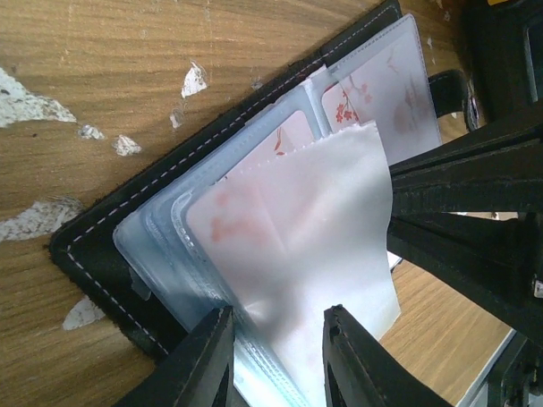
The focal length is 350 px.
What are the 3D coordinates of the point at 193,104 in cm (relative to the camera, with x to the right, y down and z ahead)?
(-2.1, -2.6, 9.3)

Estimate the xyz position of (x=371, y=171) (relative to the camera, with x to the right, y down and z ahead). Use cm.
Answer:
(3.2, -1.0, 11.2)

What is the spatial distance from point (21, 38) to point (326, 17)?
0.311ft

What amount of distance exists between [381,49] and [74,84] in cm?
10.4

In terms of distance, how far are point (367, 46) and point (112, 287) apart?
0.374 feet

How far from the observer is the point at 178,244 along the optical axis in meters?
0.082

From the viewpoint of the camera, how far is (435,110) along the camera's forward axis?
0.154 meters

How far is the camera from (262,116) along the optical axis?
0.102m

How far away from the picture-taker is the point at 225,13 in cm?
9.7

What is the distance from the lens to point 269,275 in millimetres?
99

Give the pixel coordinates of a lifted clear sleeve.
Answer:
(293, 245)

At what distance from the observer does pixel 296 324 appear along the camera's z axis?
10.8 centimetres

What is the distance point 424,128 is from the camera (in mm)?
151

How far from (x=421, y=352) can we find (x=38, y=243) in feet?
0.655

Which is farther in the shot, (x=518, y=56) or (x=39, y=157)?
(x=518, y=56)

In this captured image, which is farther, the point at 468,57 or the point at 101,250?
the point at 468,57

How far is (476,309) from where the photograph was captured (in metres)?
0.253
